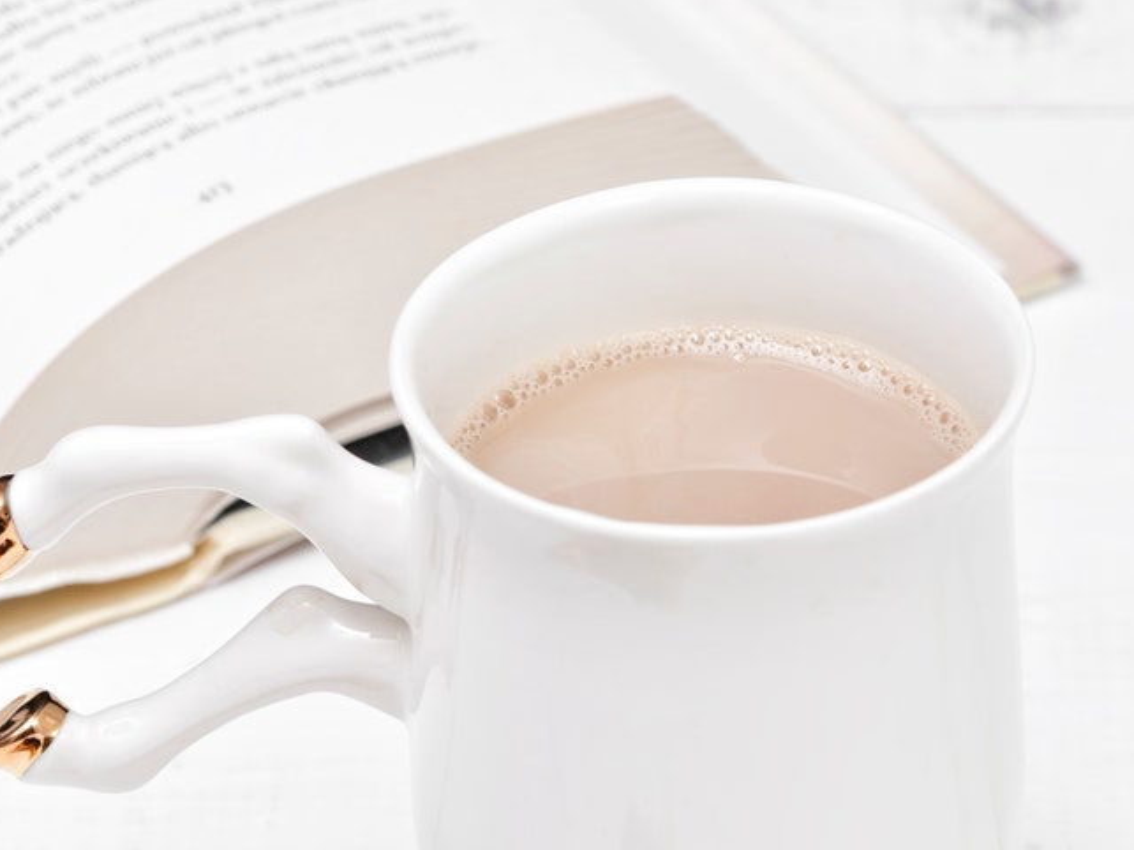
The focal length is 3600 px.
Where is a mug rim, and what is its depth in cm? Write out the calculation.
Pixel: (685, 200)
Edge pixels: (390, 348), (1030, 353)
Size in pixels = sqrt((1030 - 390)^2 + (353 - 348)^2) = 640 px
Actual size ≈ 8.5 cm
Distance from the camera = focal length * actual size / size in pixels = 3600 * 8.5 / 640 = 47.8 cm
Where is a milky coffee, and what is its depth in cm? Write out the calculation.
Pixel: (715, 425)
Edge pixels: (457, 429), (967, 422)
Size in pixels = sqrt((967 - 457)^2 + (429 - 422)^2) = 510 px
Actual size ≈ 7.0 cm
Distance from the camera = focal length * actual size / size in pixels = 3600 * 7.0 / 510 = 49.4 cm
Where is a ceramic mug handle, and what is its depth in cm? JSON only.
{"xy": [261, 646], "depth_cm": 49.4}
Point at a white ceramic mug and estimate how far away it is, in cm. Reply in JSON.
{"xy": [648, 674], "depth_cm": 44.7}
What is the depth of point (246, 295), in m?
0.622
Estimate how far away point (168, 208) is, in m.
0.625
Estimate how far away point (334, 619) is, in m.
0.492
